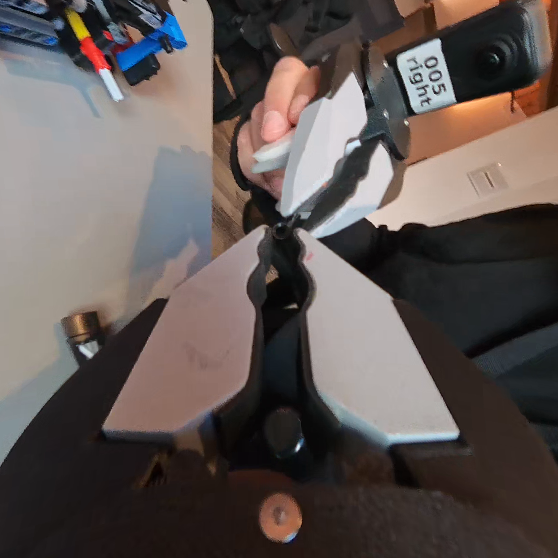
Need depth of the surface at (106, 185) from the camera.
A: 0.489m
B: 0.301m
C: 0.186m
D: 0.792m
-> C
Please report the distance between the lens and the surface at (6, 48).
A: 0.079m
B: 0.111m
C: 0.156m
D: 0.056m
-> C
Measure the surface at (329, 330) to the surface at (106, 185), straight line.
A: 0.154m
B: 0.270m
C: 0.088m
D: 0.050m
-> A
